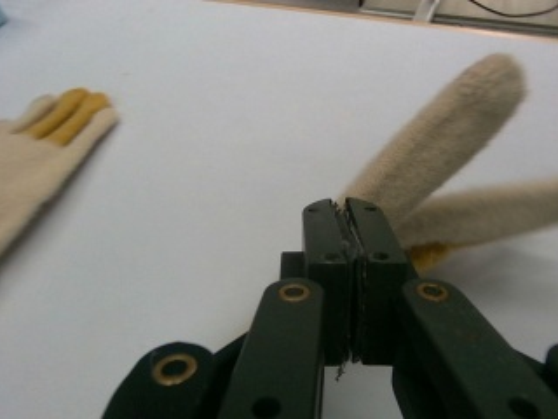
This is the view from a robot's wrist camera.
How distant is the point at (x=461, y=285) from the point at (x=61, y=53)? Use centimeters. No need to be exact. 39 centimetres
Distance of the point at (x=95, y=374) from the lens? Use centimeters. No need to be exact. 19 centimetres
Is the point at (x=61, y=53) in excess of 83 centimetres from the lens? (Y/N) N
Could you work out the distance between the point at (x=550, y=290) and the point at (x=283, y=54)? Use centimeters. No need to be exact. 26 centimetres
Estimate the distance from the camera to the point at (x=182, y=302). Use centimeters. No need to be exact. 20 centimetres
